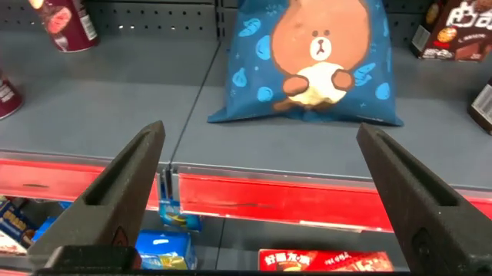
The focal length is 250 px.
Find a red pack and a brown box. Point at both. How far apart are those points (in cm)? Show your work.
Red pack: at (323, 261), depth: about 45.8 cm
Brown box: at (453, 27), depth: about 34.6 cm
Difference in the image plane: about 40.7 cm
Depth difference = 45.8 - 34.6 = 11.2 cm
Total distance = sqrt(difference in the image plane^2 + depth difference^2) = sqrt(40.7^2 + 11.2^2) = 42.2 cm
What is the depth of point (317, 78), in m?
0.23
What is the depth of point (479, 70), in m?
0.35
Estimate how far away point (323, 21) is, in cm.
20.7
